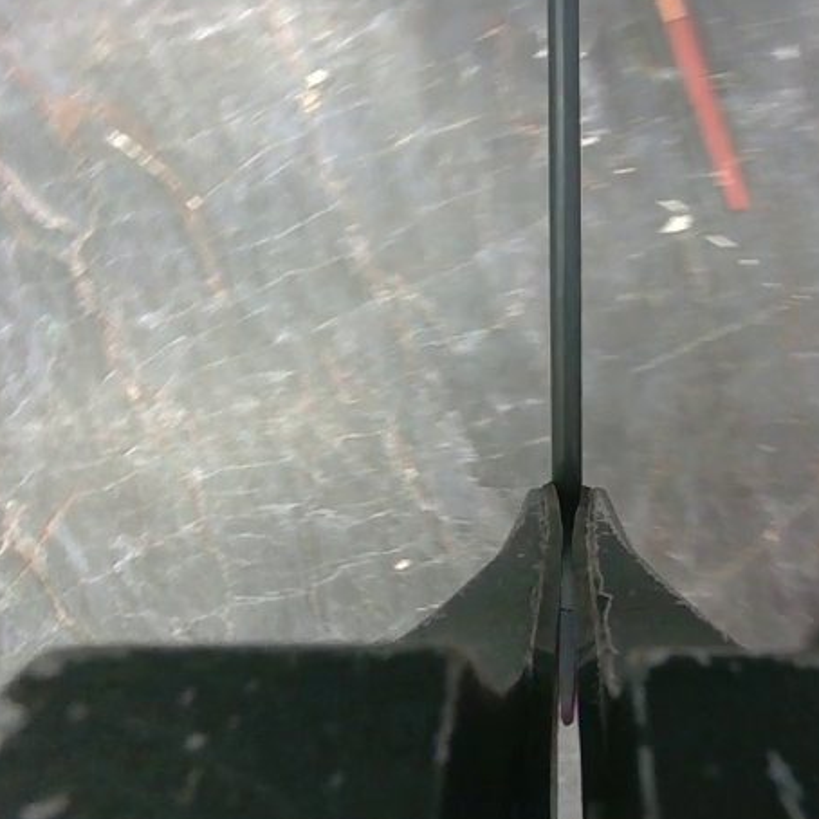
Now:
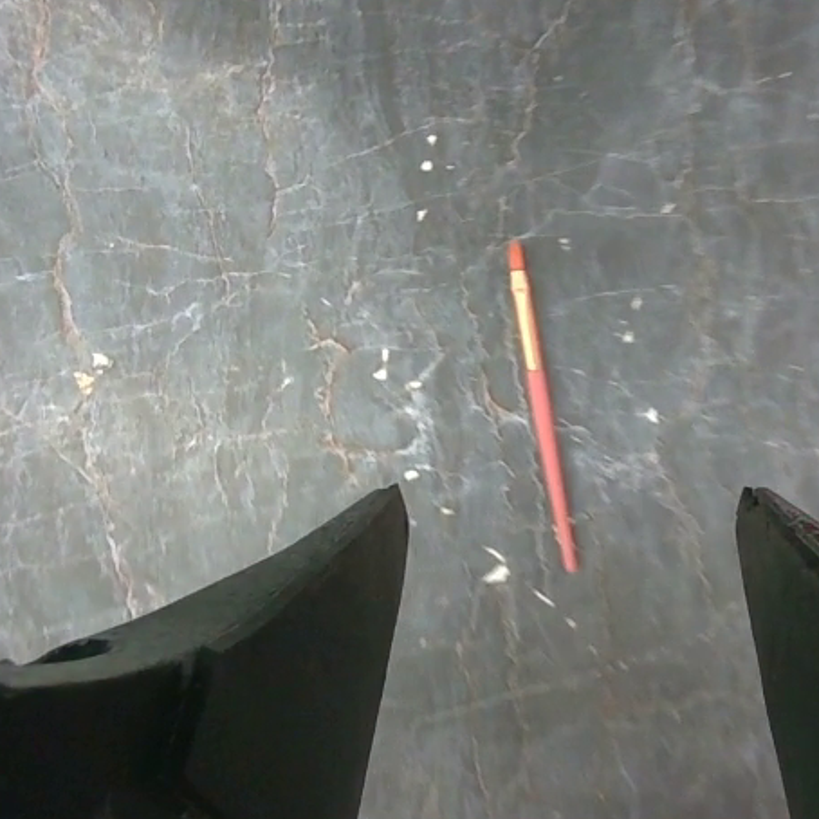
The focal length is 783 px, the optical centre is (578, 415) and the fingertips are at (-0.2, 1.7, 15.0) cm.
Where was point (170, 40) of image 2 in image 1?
out of view
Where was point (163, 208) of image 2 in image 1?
out of view
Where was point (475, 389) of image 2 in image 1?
[630, 51]
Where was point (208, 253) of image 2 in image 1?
out of view
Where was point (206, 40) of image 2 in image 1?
out of view
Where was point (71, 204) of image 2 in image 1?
out of view
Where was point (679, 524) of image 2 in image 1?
out of view
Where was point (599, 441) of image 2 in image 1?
[744, 84]
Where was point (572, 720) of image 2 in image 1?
[764, 355]
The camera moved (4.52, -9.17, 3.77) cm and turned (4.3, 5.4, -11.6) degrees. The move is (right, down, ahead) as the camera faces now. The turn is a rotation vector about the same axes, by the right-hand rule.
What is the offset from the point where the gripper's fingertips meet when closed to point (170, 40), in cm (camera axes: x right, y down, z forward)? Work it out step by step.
Same point in image 1: out of view, so can't triangulate
Estimated depth ≈ 20.0 cm
Right of the camera ≈ -10.6 cm
Down from the camera ≈ -9.7 cm
Offset = (right, down, depth) − fingertips = (-10.6, -9.7, 20.0) − (-0.2, 1.7, 15.0) = (-10.4, -11.4, 5.0) cm
Between the fingers? no
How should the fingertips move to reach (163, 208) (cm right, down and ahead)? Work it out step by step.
Same point in image 1: out of view, so can't triangulate
Estimated depth ≈ 20.7 cm
Right of the camera = (x − centre x) × depth ÷ focal length = (163 − 578) × 20.7 ÷ 783 = -11.0 cm
Down from the camera = (y − centre y) × depth ÷ focal length = (208 − 415) × 20.7 ÷ 783 = -5.5 cm
Offset = (right, down, depth) − fingertips = (-11.0, -5.5, 20.7) − (-0.2, 1.7, 15.0) = (-10.8, -7.2, 5.7) cm
Between the fingers? no
